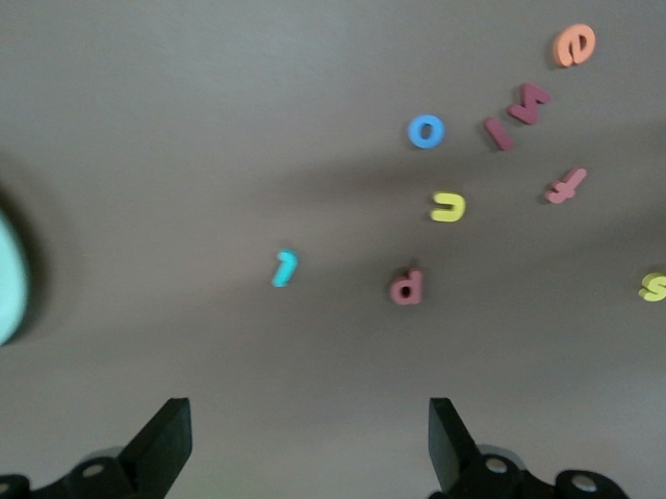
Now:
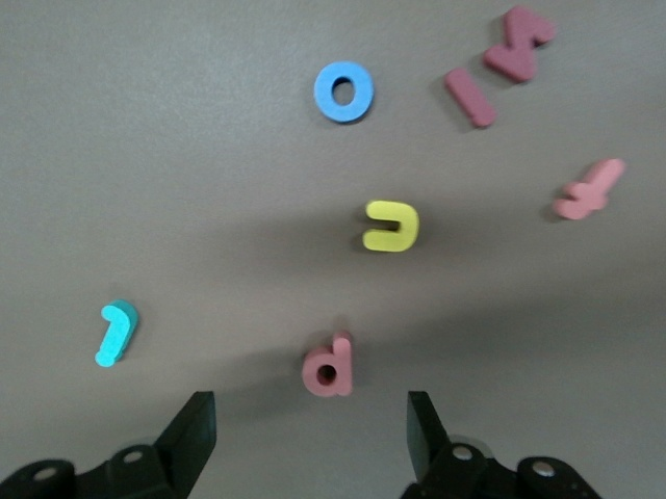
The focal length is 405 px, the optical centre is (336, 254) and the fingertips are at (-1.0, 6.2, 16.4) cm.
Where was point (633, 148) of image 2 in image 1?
[593, 161]
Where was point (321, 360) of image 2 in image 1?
[402, 284]
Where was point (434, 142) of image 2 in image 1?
[476, 158]
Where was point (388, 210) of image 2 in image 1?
[447, 198]
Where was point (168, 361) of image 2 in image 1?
[313, 284]
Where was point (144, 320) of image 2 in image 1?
[302, 260]
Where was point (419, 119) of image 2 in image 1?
[468, 145]
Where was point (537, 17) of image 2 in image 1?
[540, 89]
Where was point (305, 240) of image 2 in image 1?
[396, 214]
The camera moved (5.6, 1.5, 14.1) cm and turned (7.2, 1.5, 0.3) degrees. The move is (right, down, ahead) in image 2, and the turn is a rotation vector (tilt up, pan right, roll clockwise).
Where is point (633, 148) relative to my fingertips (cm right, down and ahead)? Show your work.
Same point in image 1: (593, 161)
Lens distortion: small
With the camera's turn undone = (593, 161) rotated by (-7.2, -1.5, -0.3) degrees = (573, 213)
Shift in y = 213 − 148 = 65 px
Pixels from centre = 213 − 254 = -41 px
Depth = (focal length × move down − pixels from centre × move ahead) ÷ shift = (405 × 1.5 − (-41) × 14.1) ÷ 65 = (607.5 − (-578.1)) ÷ 65 = 1185.6 ÷ 65 = 18.2 cm
Right of the camera ≈ 13.5 cm
Down from the camera ≈ -4.9 cm
Offset = (right, down, depth) − fingertips = (13.5, -4.9, 18.2) − (-1.0, 6.2, 16.4) = (14.5, -11.1, 1.8) cm
Would closing now pinch that exact spot? no
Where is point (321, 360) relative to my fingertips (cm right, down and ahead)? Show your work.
Same point in image 1: (402, 284)
Lens distortion: small
With the camera's turn undone = (402, 284) rotated by (-7.2, -1.5, -0.3) degrees = (392, 335)
Shift in x = 392 − 321 = 71 px
Pixels from centre = 392 − 336 = 56 px
Depth = (focal length × move right − pixels from centre × move ahead) ÷ shift = (405 × 5.6 − 56 × 14.1) ÷ 71 = (2268 − 789.6) ÷ 71 = 1478.4 ÷ 71 = 20.8 cm
Right of the camera = (x − centre x) × depth ÷ focal length = (321 − 336) × 20.8 ÷ 405 = -0.8 cm
Down from the camera = (y − centre y) × depth ÷ focal length = (360 − 254) × 20.8 ÷ 405 = 5.4 cm
Offset = (right, down, depth) − fingertips = (-0.8, 5.4, 20.8) − (-1.0, 6.2, 16.4) = (0.2, -0.8, 4.4) cm
Would closing now pinch that exact spot? no
